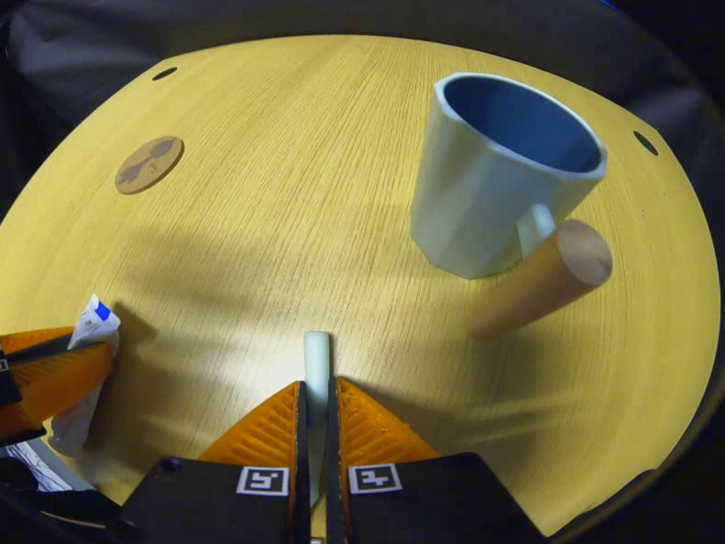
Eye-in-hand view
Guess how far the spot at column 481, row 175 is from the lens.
9.7 centimeters

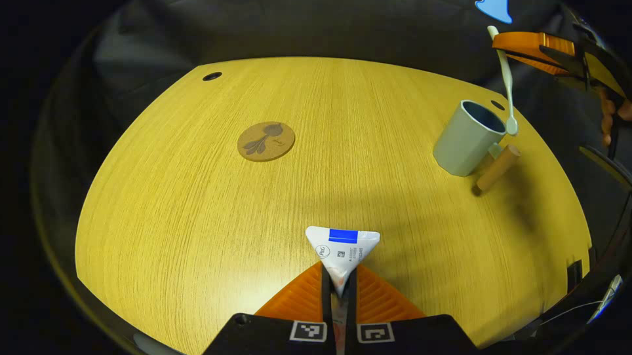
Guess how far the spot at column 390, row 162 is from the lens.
26.0 centimeters

